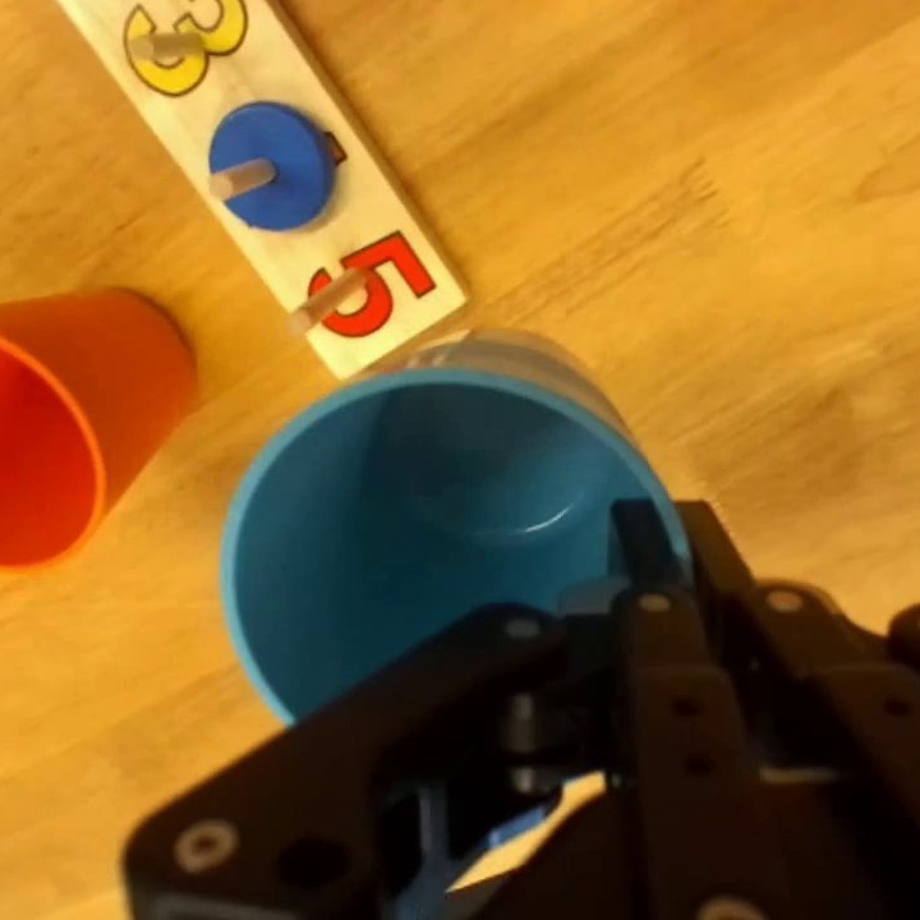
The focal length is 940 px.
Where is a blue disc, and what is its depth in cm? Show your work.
Pixel: (299, 168)
Endpoints: (272, 101), (272, 231)
Span in the image = 231 − 101 = 130 px
True span ≈ 3.8 cm
Depth = focal length × true span ÷ span in the image = 940 × 3.8 ÷ 130 = 27.5 cm
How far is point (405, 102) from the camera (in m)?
0.288
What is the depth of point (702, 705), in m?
0.098
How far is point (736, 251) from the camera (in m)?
0.292
